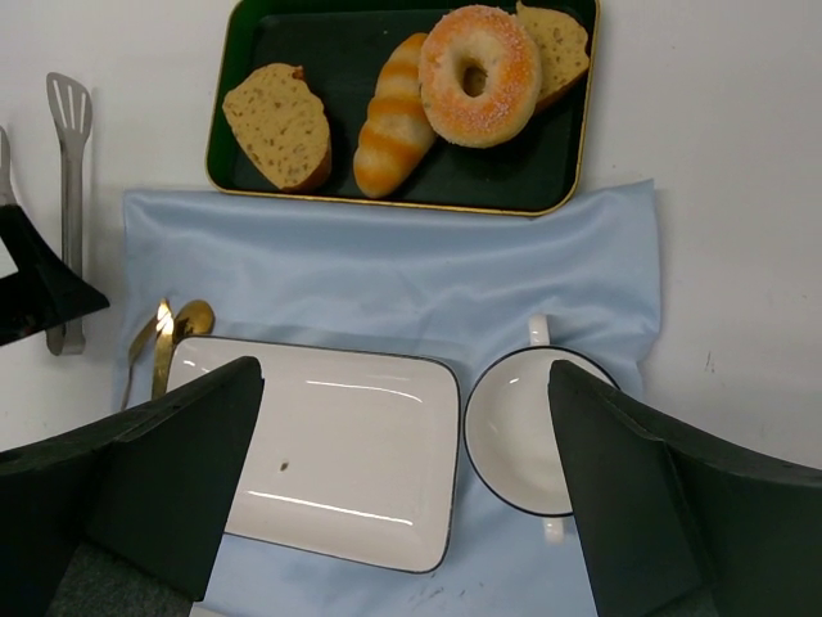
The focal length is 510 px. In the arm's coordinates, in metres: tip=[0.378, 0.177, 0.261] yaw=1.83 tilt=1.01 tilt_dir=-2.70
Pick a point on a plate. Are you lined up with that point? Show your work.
Plate: at (349, 472)
Where the gripper would land if it went straight down: (496, 365)
Gap right in the picture ≈ -0.120 m
Gap up in the picture ≈ -0.083 m
Picture right, in the arm's axes = (cos(yaw), sin(yaw)) = (cos(1.83), sin(1.83)) = (-0.256, 0.967)
Picture up, in the arm's axes = (-sin(yaw), cos(yaw)) = (-0.967, -0.256)
Move = gap right × picture right + gap up × picture up = -0.120 × (-0.256, 0.967) + (-0.083) × (-0.967, -0.256) = (0.111, -0.095) m
New position = tip + move = (0.378, 0.177) + (0.111, -0.095) = (0.489, 0.082) m
Length of the move = √(0.111² + (-0.095)²) = 0.146 m
Lined up (within 0.02 m)? 0.146 ≥ 0.02, so no
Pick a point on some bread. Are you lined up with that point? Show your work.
Bread: at (278, 122)
Where the gripper would land if it went straight down: (496, 365)
Gap right in the picture ≈ -0.179 m
Gap up in the picture ≈ 0.200 m
Picture right, in the arm's axes = (cos(yaw), sin(yaw)) = (cos(1.83), sin(1.83)) = (-0.256, 0.967)
Picture up, in the arm's axes = (-sin(yaw), cos(yaw)) = (-0.967, -0.256)
Move = gap right × picture right + gap up × picture up = -0.179 × (-0.256, 0.967) + 0.200 × (-0.967, -0.256) = (-0.148, -0.224) m
New position = tip + move = (0.378, 0.177) + (-0.148, -0.224) = (0.230, -0.047) m
Length of the move = √((-0.148)² + (-0.224)²) = 0.268 m
Lined up (within 0.02 m)? 0.268 ≥ 0.02, so no
